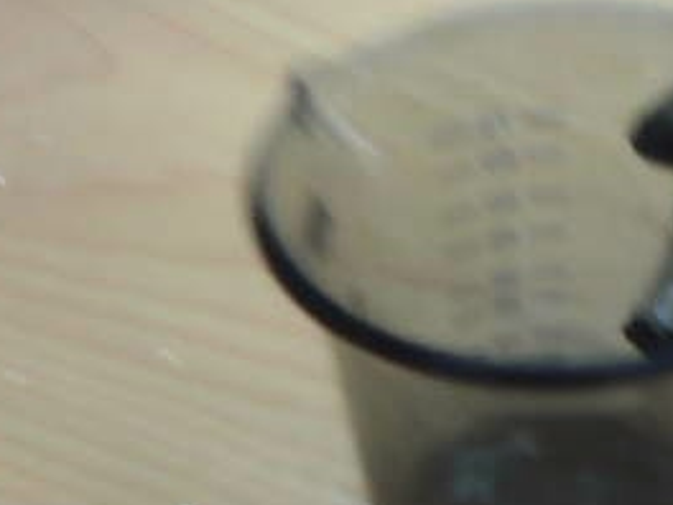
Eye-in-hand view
Q1. Which is the more faraway one, the point at (256,123) or the point at (210,378)? Tell me briefly.
A1. Looks like the point at (256,123).

Q2. How far apart are the point at (133,110) and the point at (90,327) in real space, point to point? Tell me briefly.
A2. Around 6.0cm, point to point.

Q3. Of the point at (90,327) and the point at (133,110), which lies nearer to the camera? Answer in a sentence.
A3. The closer one is the point at (90,327).

Q4. How far from the camera would you say the point at (113,266) is? Tell me briefly.
A4. Roughly 20.6cm.

Q5. How far back from the lens is the point at (202,21)? Tell me briefly.
A5. Looks like 26.3cm.

Q6. What depth does the camera see the point at (233,307) at? Tell me briefly.
A6. 19.4cm or so.

